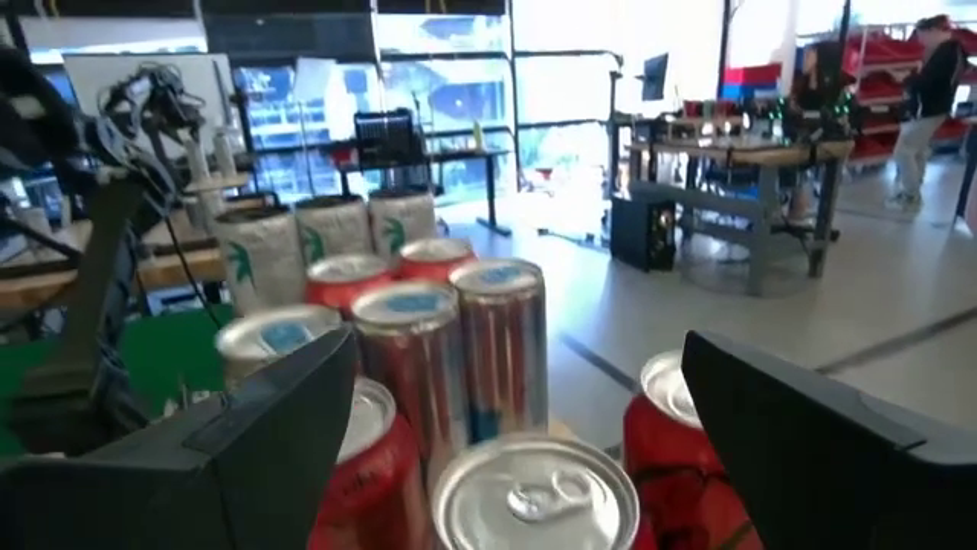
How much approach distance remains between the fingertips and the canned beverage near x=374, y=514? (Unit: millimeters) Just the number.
25
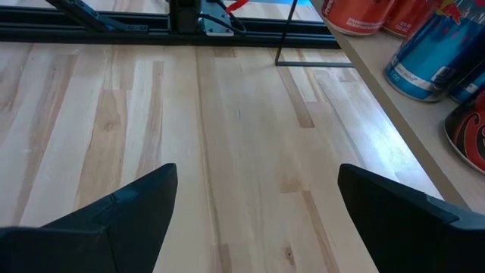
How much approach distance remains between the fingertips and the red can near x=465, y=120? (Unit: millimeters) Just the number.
58
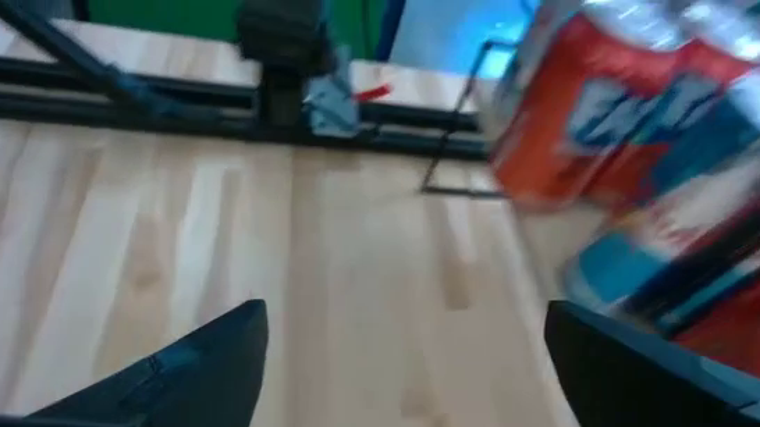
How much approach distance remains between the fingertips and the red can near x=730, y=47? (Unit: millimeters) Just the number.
161
